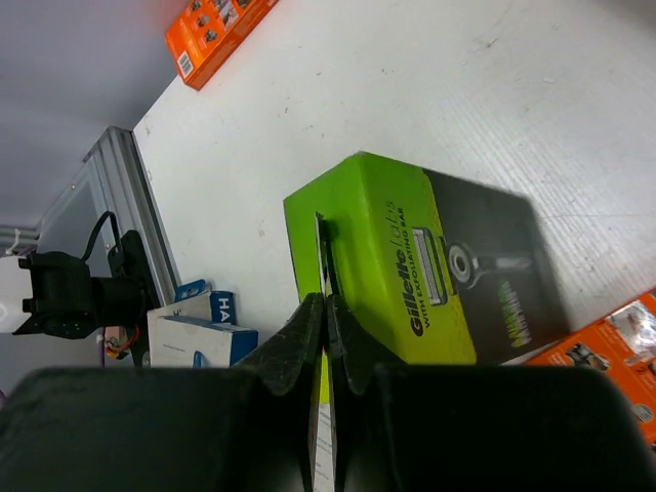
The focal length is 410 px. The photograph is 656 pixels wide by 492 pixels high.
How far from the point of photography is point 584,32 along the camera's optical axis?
288mm

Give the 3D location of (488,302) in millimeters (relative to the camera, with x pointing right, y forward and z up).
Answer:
(78, 192, -28)

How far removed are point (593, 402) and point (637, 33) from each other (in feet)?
1.125

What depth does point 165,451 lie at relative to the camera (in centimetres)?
3.0

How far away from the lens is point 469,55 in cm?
33.3

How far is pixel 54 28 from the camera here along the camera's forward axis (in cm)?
48.3

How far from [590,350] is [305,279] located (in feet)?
0.623

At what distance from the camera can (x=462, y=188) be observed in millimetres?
210

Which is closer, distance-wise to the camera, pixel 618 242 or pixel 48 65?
pixel 618 242

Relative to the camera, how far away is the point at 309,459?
0.092 meters

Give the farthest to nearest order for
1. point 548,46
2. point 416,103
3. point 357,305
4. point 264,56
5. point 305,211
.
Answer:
1. point 264,56
2. point 416,103
3. point 548,46
4. point 305,211
5. point 357,305

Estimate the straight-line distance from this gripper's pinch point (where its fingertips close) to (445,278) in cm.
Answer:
5.7

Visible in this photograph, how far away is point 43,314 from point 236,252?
20.1cm

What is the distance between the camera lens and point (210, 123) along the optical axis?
1.658 feet

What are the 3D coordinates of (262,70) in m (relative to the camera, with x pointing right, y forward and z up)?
(-0.073, 0.465, 0.202)

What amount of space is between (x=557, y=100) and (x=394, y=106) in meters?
0.132

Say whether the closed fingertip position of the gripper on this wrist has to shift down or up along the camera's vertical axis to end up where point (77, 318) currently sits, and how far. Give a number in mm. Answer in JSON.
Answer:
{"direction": "down", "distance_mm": 61}

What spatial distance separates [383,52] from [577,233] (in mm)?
234

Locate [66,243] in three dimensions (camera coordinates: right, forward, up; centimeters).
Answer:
(-43.7, 67.2, 0.2)

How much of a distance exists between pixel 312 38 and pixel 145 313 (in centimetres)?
38.2

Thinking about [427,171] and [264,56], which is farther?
[264,56]

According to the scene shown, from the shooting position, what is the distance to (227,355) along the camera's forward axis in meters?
0.349

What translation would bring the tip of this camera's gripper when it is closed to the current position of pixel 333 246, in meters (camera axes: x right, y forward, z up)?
(0.006, 0.013, 0.018)

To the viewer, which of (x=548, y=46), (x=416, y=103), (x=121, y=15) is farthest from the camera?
(x=121, y=15)

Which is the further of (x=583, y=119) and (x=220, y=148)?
(x=220, y=148)

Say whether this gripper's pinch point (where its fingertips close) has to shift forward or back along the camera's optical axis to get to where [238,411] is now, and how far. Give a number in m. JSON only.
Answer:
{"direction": "back", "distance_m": 0.110}

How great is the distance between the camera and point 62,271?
17.07 inches
